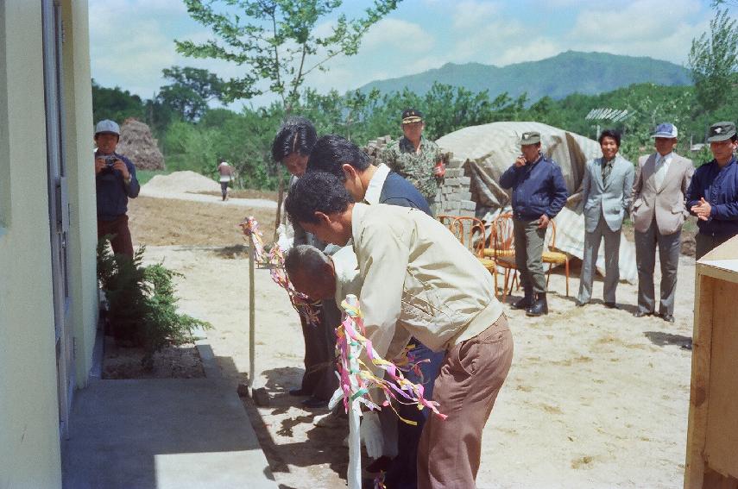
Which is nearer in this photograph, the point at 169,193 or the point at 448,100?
the point at 448,100

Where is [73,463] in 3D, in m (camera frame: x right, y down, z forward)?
(-1.49, 1.11, 4.05)

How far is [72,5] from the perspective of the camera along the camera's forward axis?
5.64m

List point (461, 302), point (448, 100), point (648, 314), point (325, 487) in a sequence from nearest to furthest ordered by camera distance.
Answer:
point (461, 302) < point (325, 487) < point (648, 314) < point (448, 100)

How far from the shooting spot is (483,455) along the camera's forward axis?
4.90 metres

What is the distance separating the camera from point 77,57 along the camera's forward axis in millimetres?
5758

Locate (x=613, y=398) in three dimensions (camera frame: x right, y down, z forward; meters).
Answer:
(1.87, 1.17, 6.12)

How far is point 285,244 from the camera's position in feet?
16.6

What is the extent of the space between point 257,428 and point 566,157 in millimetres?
8730

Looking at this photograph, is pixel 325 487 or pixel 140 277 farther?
pixel 140 277

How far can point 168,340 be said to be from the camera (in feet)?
21.6

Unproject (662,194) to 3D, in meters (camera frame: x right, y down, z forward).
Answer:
(3.03, -0.52, 8.27)

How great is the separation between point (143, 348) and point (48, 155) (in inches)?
108

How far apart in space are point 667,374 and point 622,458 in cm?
209

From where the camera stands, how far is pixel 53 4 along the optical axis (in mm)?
5234

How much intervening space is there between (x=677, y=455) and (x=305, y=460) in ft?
7.52

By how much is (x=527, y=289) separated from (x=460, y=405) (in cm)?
609

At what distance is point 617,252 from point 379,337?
271 inches

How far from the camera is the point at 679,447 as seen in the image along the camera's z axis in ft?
16.7

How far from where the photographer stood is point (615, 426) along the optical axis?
5488mm

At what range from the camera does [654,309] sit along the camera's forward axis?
348 inches

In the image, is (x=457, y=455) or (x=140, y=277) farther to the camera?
(x=140, y=277)

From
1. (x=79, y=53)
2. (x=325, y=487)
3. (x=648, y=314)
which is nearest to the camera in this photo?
(x=325, y=487)
